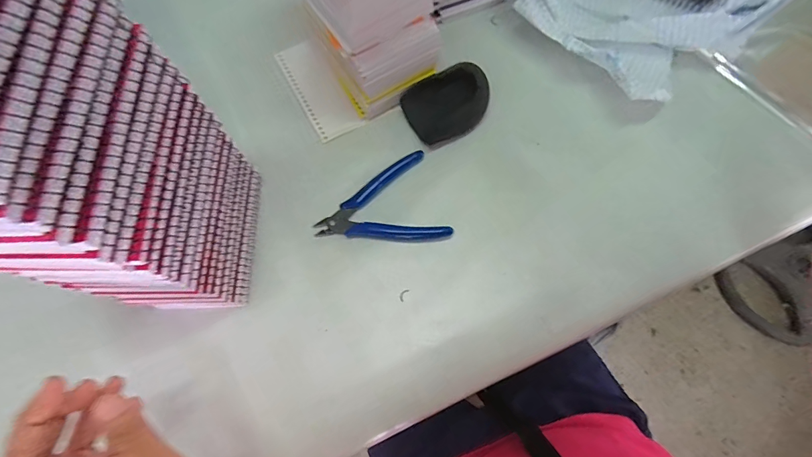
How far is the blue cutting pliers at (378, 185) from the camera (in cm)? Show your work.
Edges: (312, 227), (452, 227)
True span across the line of sight ~ 13.0 cm
Span in the image = 452 - 312 = 140 px
Focal length ~ 390 px
Depth = focal length * true span / span in the image = 390 * 13.0 / 140 = 36.2 cm
